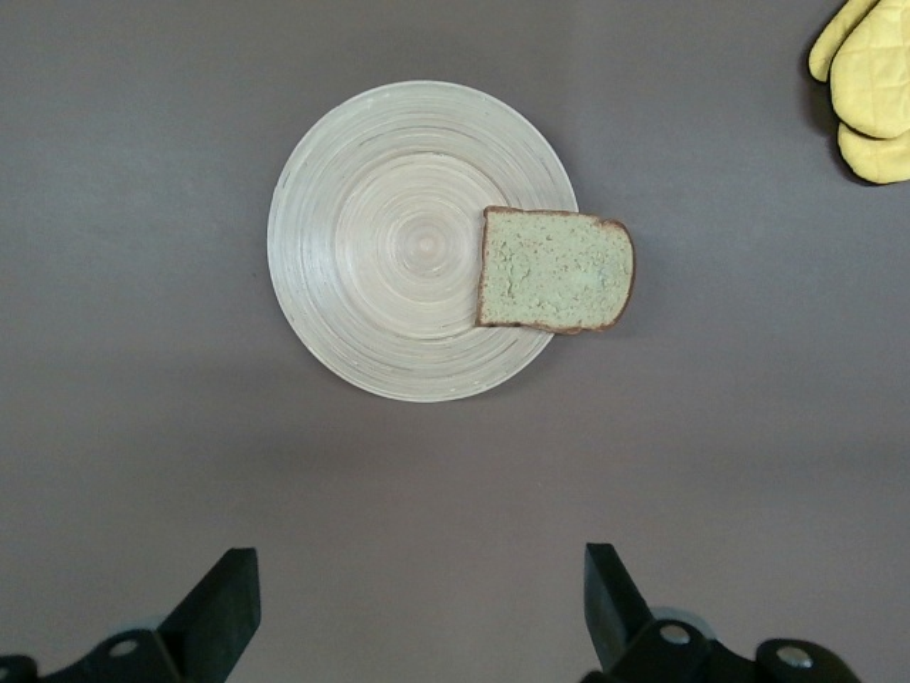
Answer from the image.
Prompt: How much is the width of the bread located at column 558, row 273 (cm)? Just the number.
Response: 13.8

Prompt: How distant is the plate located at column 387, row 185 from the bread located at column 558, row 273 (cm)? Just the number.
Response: 18.8

